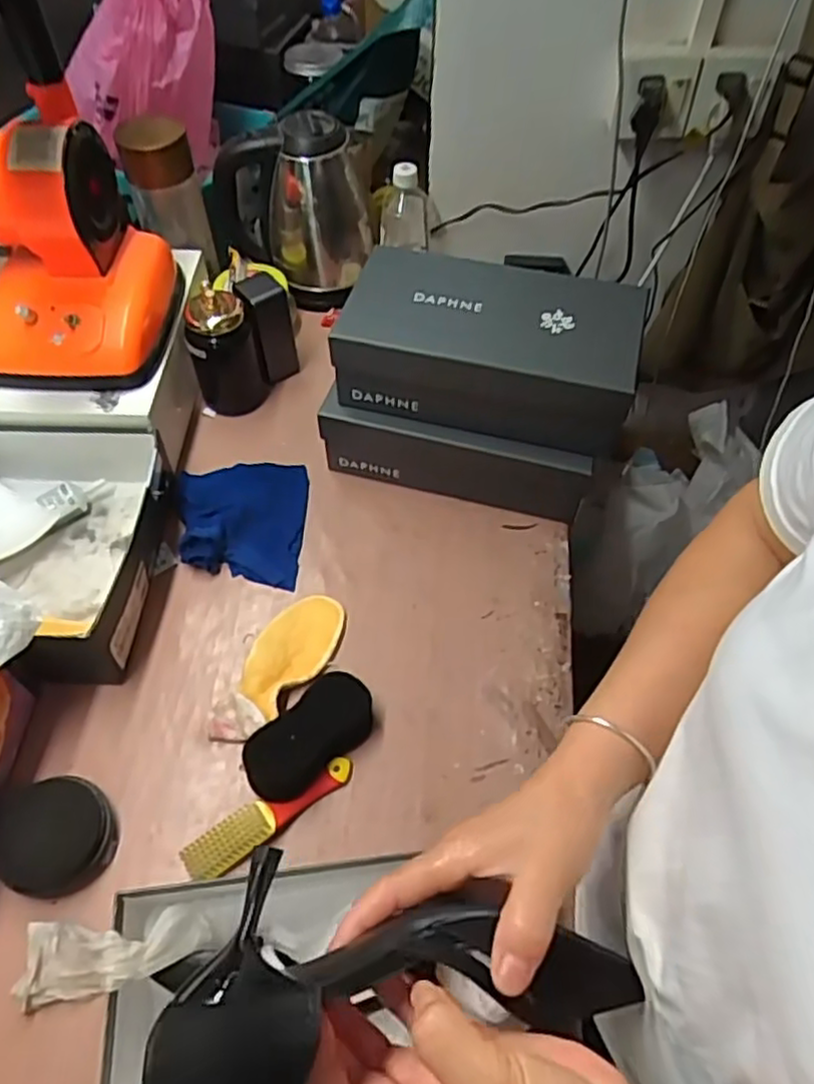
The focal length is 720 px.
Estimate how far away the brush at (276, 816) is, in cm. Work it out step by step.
Edges: (187, 875), (348, 758)
Physical size across the view: about 17.3 cm
Size in pixels = sqrt((348 - 187)^2 + (875 - 758)^2) = 199 px
Depth = focal length * physical size / size in pixels = 720 * 17.3 / 199 = 62.6 cm
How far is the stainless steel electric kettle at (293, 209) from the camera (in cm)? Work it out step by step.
Edges: (305, 110), (305, 306)
Physical size across the view: about 26.6 cm
Size in pixels = 306 - 110 = 196 px
Depth = focal length * physical size / size in pixels = 720 * 26.6 / 196 = 97.7 cm
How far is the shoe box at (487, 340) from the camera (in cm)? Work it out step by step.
Edges: (332, 328), (636, 385)
Physical size across the view: about 32.8 cm
Size in pixels = sqrt((636 - 332)^2 + (385 - 328)^2) = 309 px
Depth = focal length * physical size / size in pixels = 720 * 32.8 / 309 = 76.4 cm
